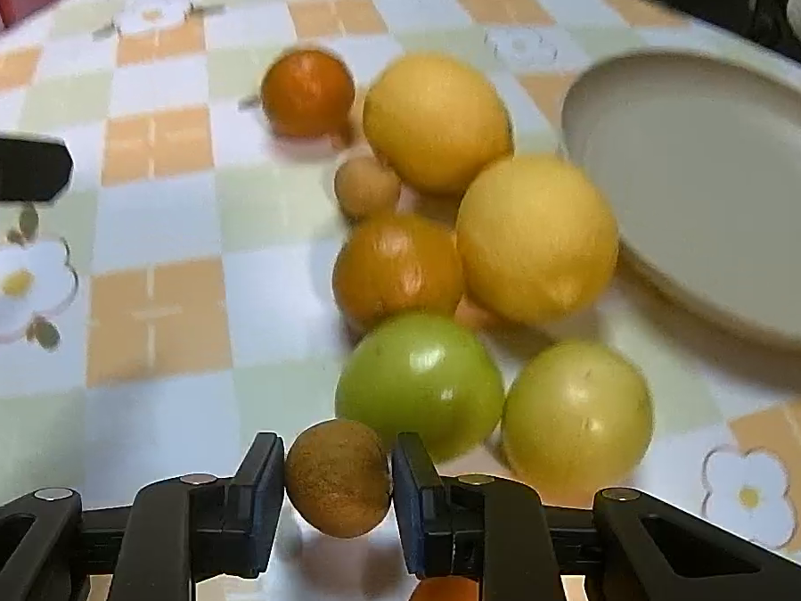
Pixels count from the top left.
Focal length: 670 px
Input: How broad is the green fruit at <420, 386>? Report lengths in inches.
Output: 1.8 inches
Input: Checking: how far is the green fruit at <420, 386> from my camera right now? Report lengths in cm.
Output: 17.9 centimetres
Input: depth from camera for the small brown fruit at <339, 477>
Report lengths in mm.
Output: 132 millimetres
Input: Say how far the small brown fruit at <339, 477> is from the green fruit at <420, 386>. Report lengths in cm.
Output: 5.2 centimetres
